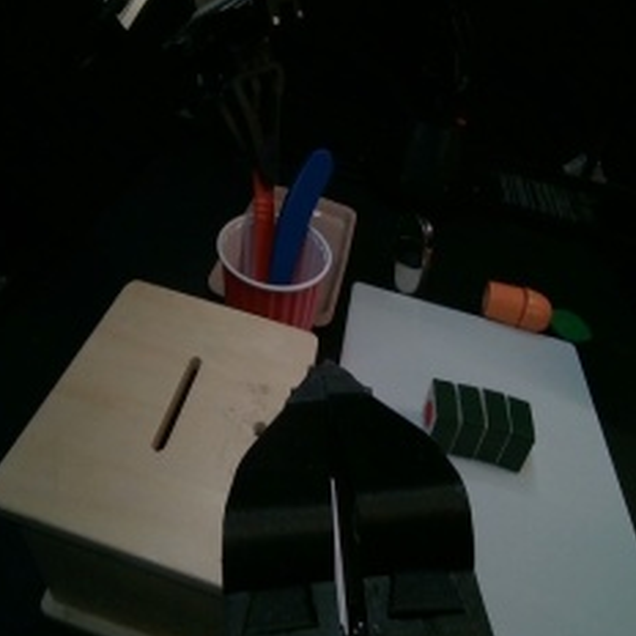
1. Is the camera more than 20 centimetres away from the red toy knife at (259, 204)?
yes
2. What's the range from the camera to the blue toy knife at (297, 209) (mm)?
391 millimetres
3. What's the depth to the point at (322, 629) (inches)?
2.8 inches
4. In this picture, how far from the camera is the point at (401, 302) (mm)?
575 millimetres
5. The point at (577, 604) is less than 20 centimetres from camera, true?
no
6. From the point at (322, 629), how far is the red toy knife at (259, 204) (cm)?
36.1 centimetres
